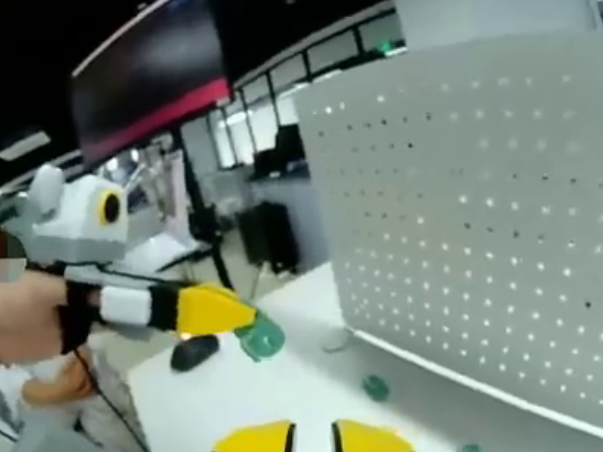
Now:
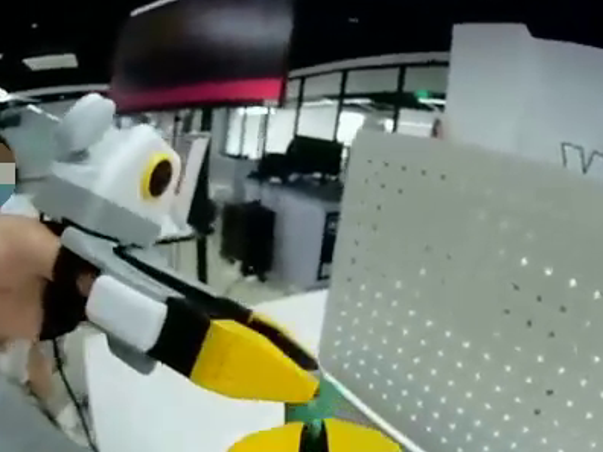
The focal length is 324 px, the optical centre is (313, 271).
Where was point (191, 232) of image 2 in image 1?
[198, 245]
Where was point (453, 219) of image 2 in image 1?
[403, 133]
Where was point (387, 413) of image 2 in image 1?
[421, 348]
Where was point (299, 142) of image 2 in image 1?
[284, 132]
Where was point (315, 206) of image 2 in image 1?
hidden
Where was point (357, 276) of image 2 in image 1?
[345, 223]
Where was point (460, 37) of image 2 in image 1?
out of view
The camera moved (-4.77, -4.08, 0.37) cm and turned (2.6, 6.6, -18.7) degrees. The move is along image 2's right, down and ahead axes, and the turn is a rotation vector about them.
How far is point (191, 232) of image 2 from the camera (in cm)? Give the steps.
In image 1: (198, 245)
Lens distortion: too large to triangulate
Estimated depth ~ 78.6 cm
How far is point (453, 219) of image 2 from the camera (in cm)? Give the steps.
In image 1: (403, 133)
Lens distortion: too large to triangulate
Estimated depth ~ 29.9 cm
